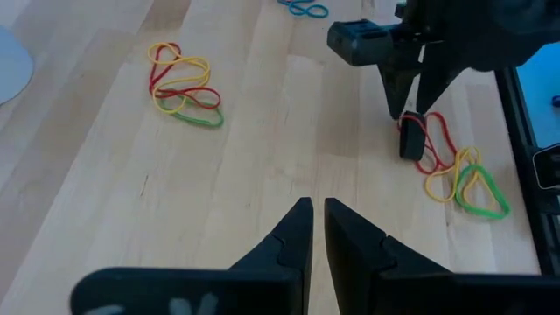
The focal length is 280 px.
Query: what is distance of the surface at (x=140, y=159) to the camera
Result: Approx. 28.1 centimeters.
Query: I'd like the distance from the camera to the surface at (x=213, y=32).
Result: Approx. 36.1 centimeters.
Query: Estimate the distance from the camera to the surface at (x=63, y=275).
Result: Approx. 23.3 centimeters.
